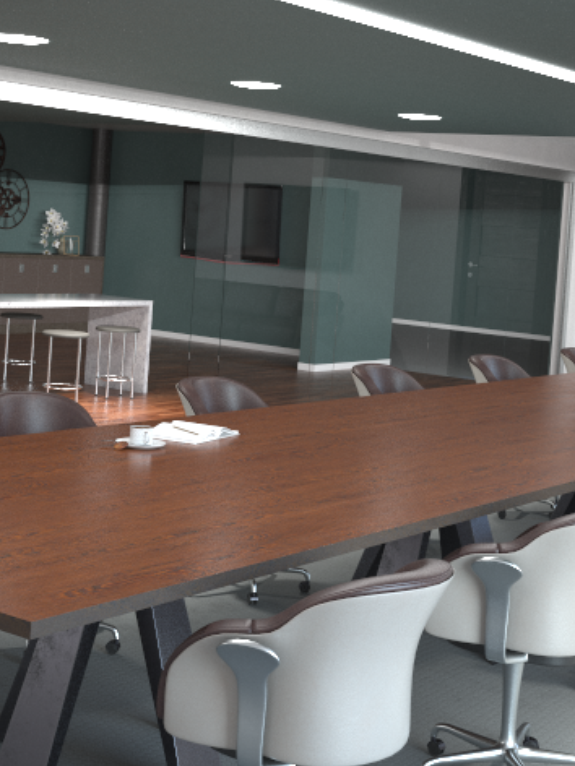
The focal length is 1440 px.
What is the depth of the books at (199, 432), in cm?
442.9
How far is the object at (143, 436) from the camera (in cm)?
416.1
